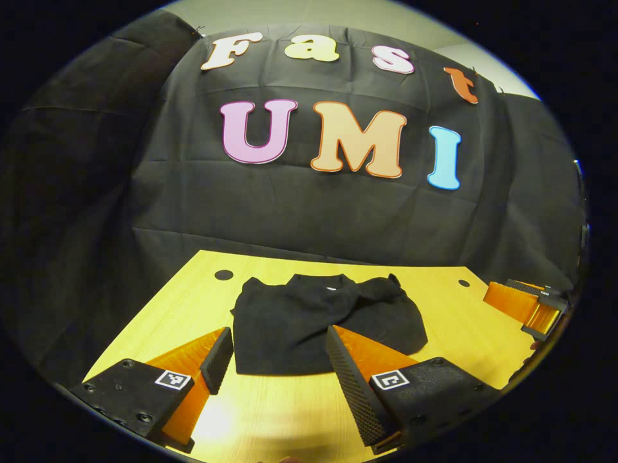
depth of the point at x=290, y=128
Measure in centimetres. Answer in JSON. -> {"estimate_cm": 64.3}
depth of the black soft-fabric garment @ x=314, y=324
Measure in centimetres. Answer in JSON. -> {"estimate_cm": 34.5}
depth of the point at x=255, y=139
Measure in centimetres. Answer in JSON. -> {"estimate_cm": 66.7}
depth of the point at x=273, y=208
Measure in centimetres. Answer in JSON. -> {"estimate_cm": 74.2}
depth of the point at x=277, y=220
Measure in centimetres. Answer in JSON. -> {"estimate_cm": 75.5}
depth of the point at x=418, y=337
Measure in centimetres. Answer in JSON. -> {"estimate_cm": 30.8}
From where this photo was taken, how far away is the point at x=198, y=346 in centimetres? Answer in JSON. -> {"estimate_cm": 9.2}
